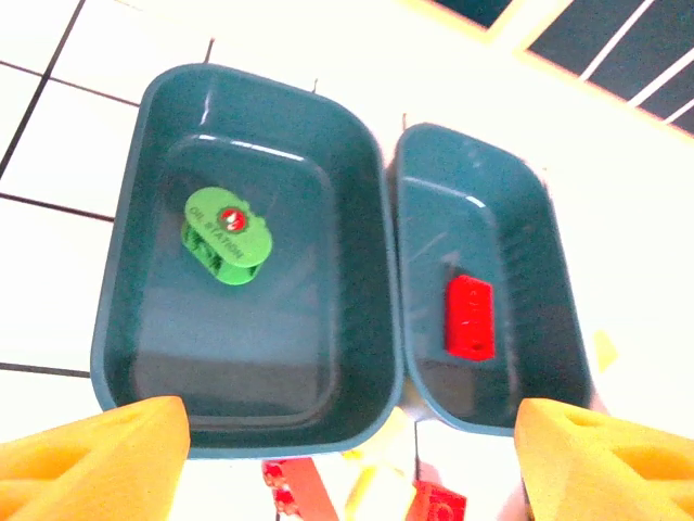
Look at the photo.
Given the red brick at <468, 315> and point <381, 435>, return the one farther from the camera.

red brick at <468, 315>

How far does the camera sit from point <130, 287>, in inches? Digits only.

9.7

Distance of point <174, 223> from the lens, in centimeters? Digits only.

29.6

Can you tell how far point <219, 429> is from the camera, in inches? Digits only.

10.1

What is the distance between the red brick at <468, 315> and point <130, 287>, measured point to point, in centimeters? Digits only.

24.9

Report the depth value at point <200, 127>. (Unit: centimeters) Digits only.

31.6

